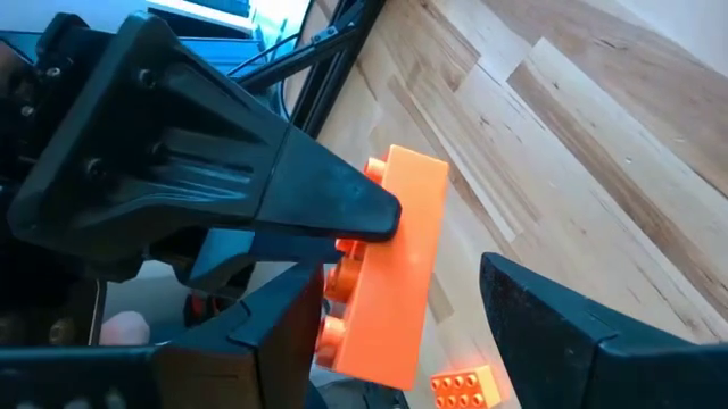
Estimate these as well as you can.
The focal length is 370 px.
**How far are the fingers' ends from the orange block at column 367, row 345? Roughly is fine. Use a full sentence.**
Measured from the fingertips, the orange block at column 367, row 345 is 3 centimeters away.

